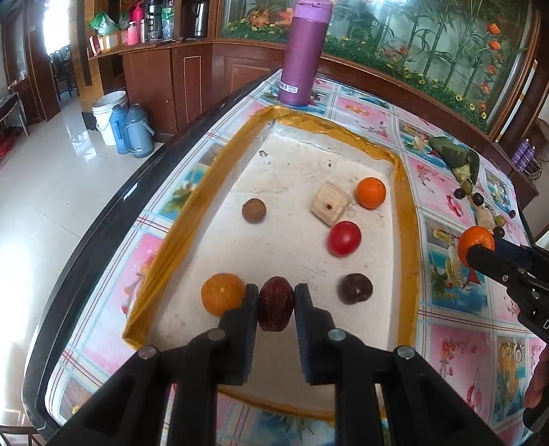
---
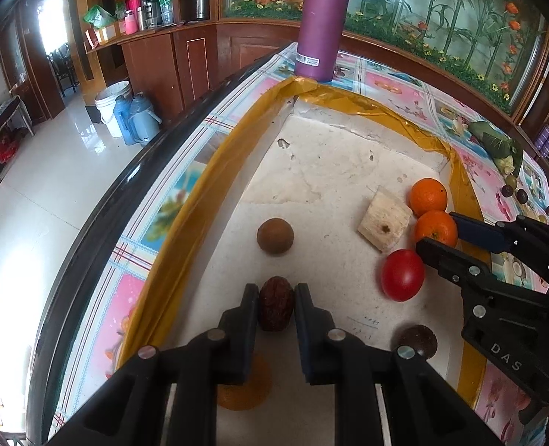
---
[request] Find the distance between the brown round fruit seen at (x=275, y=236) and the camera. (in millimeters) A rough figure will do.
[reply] 127 mm.
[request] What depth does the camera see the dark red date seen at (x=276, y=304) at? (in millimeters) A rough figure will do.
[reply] 110 mm.
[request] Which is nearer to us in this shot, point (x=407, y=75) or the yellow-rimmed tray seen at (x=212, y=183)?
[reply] The yellow-rimmed tray seen at (x=212, y=183).
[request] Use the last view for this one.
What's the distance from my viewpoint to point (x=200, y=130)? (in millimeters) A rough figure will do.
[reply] 200 mm.
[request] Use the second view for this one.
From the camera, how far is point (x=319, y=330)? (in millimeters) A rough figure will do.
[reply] 80 mm.
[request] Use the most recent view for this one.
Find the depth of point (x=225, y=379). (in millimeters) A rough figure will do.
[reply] 59 mm.
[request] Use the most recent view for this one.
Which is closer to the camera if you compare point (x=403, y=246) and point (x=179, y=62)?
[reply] Point (x=403, y=246).
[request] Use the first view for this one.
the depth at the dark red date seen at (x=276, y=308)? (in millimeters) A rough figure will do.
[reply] 107 mm.
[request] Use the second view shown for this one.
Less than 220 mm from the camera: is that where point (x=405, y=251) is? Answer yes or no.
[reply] Yes.
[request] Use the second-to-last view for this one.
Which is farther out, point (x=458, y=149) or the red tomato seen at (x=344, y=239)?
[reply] Point (x=458, y=149).
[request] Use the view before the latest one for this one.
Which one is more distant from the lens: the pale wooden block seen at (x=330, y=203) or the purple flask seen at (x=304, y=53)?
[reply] The purple flask.
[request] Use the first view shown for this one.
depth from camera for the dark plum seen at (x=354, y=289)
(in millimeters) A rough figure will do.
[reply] 164 mm.
